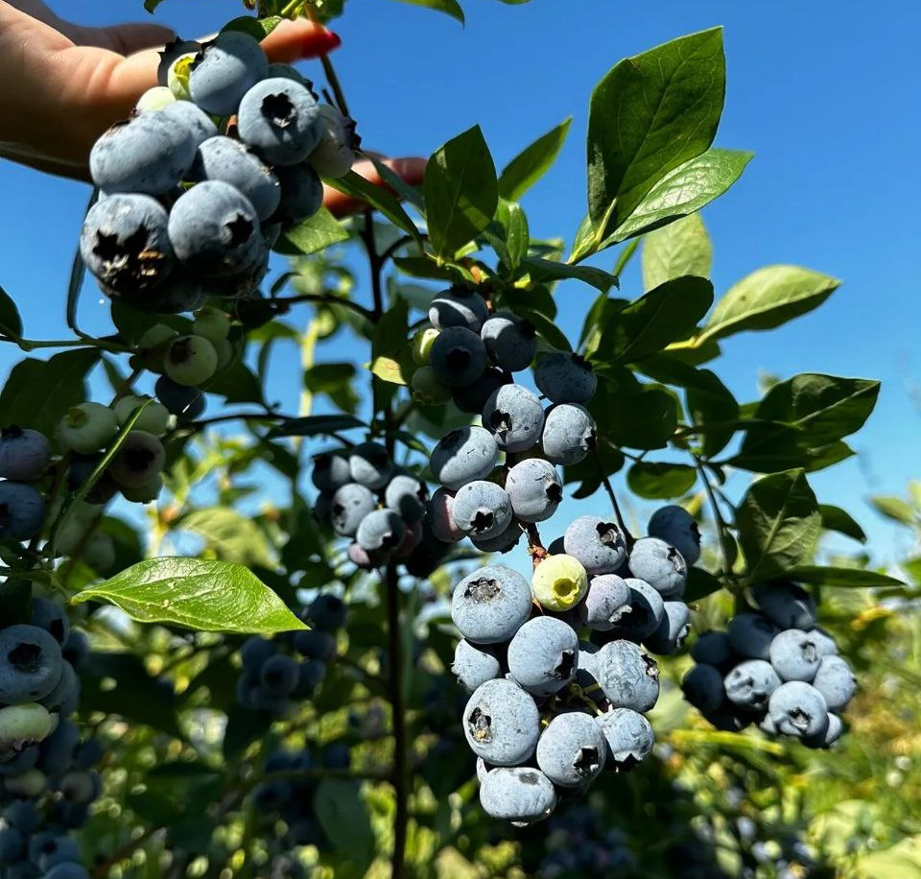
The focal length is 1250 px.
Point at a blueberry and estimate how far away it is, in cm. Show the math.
Pixel: (142, 155)
Endpoints: (90, 172), (194, 140)
Size in the image = sqrt((194 - 90)^2 + (172 - 140)^2) = 109 px
Physical size: about 1.8 cm
Depth = focal length * physical size / size in the image = 1250 * 1.8 / 109 = 20.6 cm
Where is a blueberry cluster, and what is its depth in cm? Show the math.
Pixel: (207, 178)
Endpoints: (121, 298), (288, 65)
Size in the image = sqrt((288 - 121)^2 + (298 - 65)^2) = 287 px
Physical size: about 4.9 cm
Depth = focal length * physical size / size in the image = 1250 * 4.9 / 287 = 21.3 cm
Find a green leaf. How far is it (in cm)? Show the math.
Pixel: (194, 597)
Endpoints: (75, 595), (303, 624)
Size in the image = sqrt((303 - 75)^2 + (624 - 595)^2) = 230 px
Physical size: about 3.9 cm
Depth = focal length * physical size / size in the image = 1250 * 3.9 / 230 = 21.2 cm
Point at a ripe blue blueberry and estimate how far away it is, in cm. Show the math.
Pixel: (280, 121)
Endpoints: (255, 84), (306, 157)
Size in the image = sqrt((306 - 255)^2 + (157 - 84)^2) = 89 px
Physical size: about 1.6 cm
Depth = focal length * physical size / size in the image = 1250 * 1.6 / 89 = 22.5 cm
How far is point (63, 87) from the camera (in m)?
0.327
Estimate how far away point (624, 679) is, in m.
0.224
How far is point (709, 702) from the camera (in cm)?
28.9
